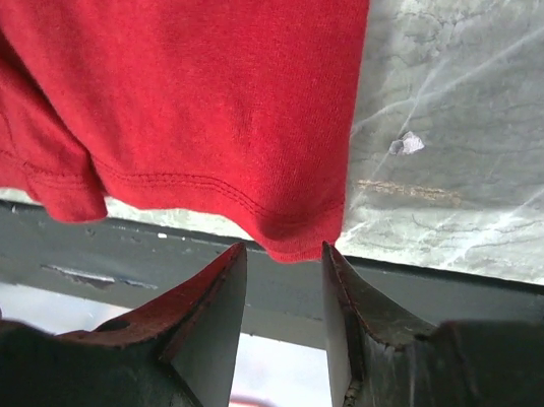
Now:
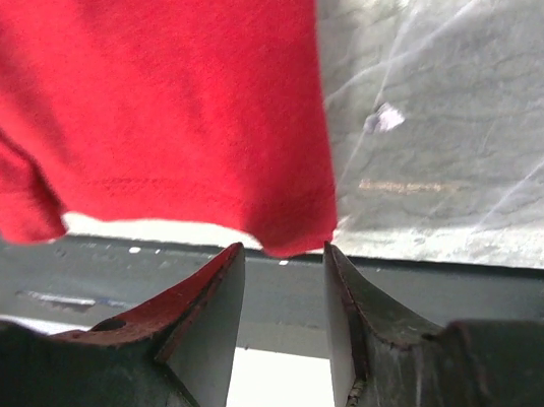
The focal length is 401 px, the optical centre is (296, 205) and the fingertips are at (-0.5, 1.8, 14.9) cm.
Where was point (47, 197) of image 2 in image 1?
[95, 183]
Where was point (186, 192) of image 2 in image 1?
[220, 190]
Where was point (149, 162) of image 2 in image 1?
[192, 162]
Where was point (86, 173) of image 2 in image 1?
[134, 165]
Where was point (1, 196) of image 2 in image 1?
[53, 179]
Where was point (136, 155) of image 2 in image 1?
[182, 155]
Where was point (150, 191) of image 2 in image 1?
[188, 186]
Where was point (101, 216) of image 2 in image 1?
[138, 204]
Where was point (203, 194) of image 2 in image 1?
[234, 195]
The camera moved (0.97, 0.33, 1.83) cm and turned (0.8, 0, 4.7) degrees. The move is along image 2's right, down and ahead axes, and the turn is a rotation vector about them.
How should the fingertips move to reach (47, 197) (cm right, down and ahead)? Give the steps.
Match in image 1: (95, 183)
Lens distortion: small
Without the rotation = (95, 183) rotated by (-0.8, 0, -4.7) degrees = (94, 205)
Parallax in x = 94 - 47 = 47 px
Pixels from centre = 94 - 296 = -202 px
Depth = (focal length × move right - pixels from centre × move ahead) / parallax = (401 × 0.97 - (-202) × 1.83) / 47 = (388.97 - (-369.66)) / 47 = 758.63 / 47 = 16.1 cm
Right of the camera = (x - centre x) × depth / focal length = (47 - 296) × 16.1 / 401 = -10.0 cm
Down from the camera = (y - centre y) × depth / focal length = (197 - 205) × 16.1 / 401 = -0.3 cm
From the fingertips = (right, down, depth) - fingertips = (-10.0, -0.3, 16.1) - (-0.5, 1.8, 14.9) = (-9.5, -2.1, 1.2) cm
Is that point where the fingertips would close? no
